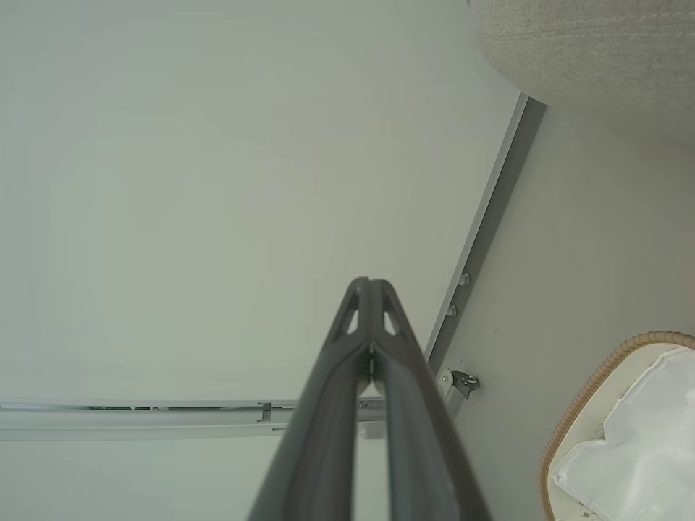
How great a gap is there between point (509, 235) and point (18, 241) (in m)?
0.917

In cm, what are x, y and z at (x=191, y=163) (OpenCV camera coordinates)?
(-26.2, -16.3, 60.3)

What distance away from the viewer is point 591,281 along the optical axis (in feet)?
1.731

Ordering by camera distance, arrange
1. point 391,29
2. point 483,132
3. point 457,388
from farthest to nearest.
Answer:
point 457,388 > point 483,132 > point 391,29

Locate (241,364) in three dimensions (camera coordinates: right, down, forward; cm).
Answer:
(-24.4, 23.9, 82.5)

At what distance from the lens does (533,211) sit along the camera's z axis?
2.181ft

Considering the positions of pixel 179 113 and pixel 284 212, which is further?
pixel 284 212

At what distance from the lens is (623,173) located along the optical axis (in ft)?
1.600

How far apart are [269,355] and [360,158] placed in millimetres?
487

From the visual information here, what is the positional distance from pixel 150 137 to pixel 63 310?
0.398 metres

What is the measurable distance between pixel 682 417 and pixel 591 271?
23.6 centimetres

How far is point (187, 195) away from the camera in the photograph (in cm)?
62.6

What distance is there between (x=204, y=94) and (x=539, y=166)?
1.970 feet

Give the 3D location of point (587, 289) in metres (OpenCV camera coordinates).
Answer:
(0.369, 0.044, 0.532)

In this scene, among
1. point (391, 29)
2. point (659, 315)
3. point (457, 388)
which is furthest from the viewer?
point (457, 388)

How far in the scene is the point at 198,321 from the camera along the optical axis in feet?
2.470

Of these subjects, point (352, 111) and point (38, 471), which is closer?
point (352, 111)

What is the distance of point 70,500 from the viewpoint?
656 millimetres

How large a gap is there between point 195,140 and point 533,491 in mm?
827

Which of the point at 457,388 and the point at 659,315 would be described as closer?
the point at 659,315

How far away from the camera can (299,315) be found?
2.576ft

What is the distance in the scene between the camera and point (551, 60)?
9.97 inches

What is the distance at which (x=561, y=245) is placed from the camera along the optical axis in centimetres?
59.0
